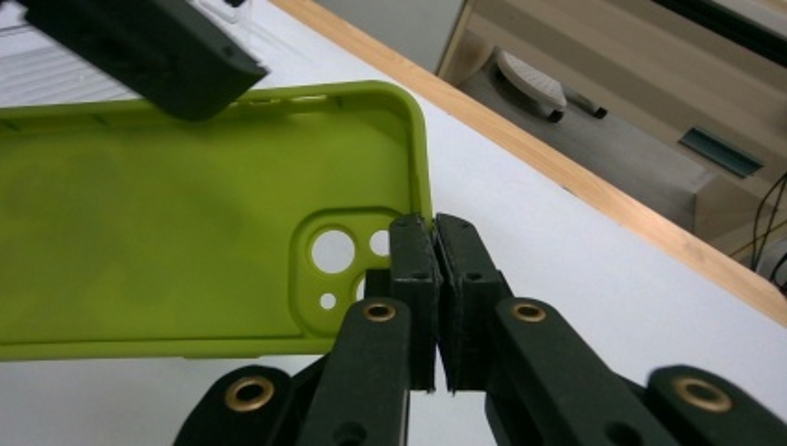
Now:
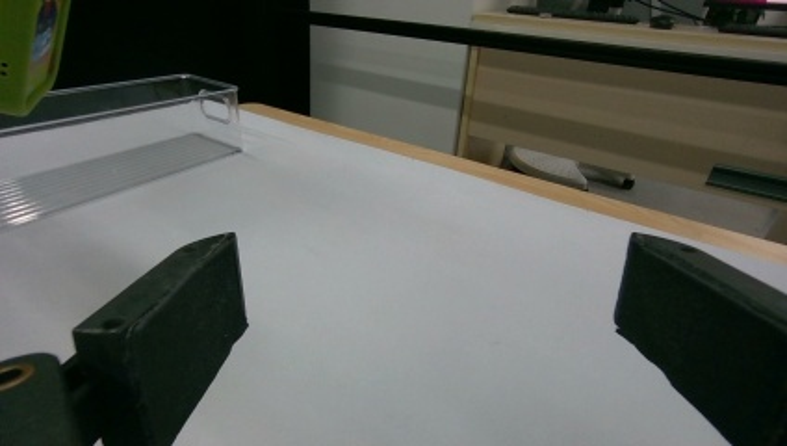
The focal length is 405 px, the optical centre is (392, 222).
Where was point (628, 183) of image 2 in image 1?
[601, 112]
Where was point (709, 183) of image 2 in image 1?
[682, 142]
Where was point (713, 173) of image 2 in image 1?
[689, 134]
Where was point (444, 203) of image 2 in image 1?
[486, 194]
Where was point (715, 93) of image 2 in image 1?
[728, 53]
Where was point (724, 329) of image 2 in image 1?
on the gripper
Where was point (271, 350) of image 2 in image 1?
hidden
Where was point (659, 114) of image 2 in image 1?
[666, 60]
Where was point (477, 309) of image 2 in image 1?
hidden
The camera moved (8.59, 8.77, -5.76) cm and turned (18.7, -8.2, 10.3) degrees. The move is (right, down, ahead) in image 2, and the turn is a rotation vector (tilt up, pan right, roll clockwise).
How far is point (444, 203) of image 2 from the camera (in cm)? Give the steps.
Same point in image 1: (486, 194)
Lens distortion: small
Without the rotation = (486, 194) rotated by (-18.7, 8.2, -10.3) degrees = (558, 306)
Disparity in x = 558 − 444 = 114 px
Pixels from centre = 558 − 392 = 166 px
Depth = (focal length × move right − pixels from centre × move ahead) ÷ disparity = (405 × 8.59 − 166 × (-5.76)) ÷ 114 = (3478.95 − (-956.16)) ÷ 114 = 4435.11 ÷ 114 = 38.9 cm
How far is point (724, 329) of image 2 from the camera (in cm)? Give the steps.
Same point in image 1: it moves with the camera, so can't triangulate
Depth ≈ 7.0 cm
